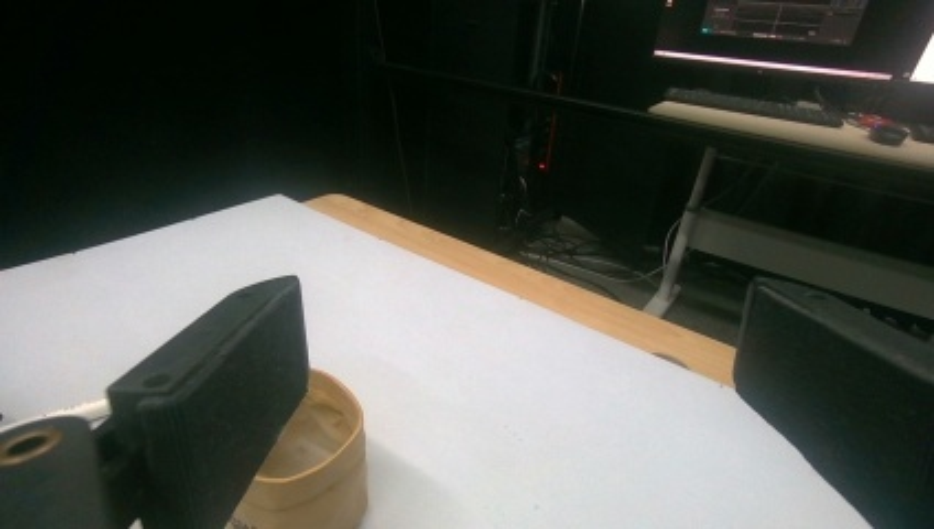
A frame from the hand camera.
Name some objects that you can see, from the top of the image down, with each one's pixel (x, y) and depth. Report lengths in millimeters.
- computer monitor: [855, 40], 1244 mm
- black keyboard: [794, 113], 1228 mm
- computer mouse: [882, 133], 1048 mm
- brown cardboard cup: [316, 472], 212 mm

